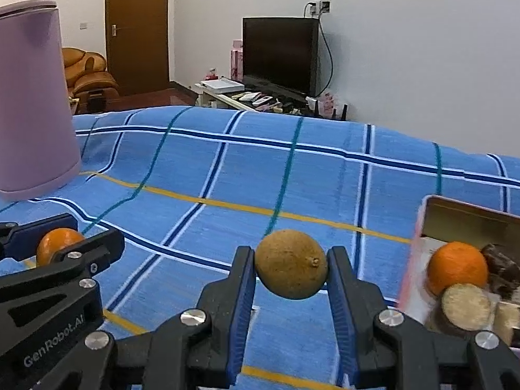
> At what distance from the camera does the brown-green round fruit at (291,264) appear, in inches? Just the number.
4.2
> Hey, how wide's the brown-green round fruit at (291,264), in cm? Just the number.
2.6
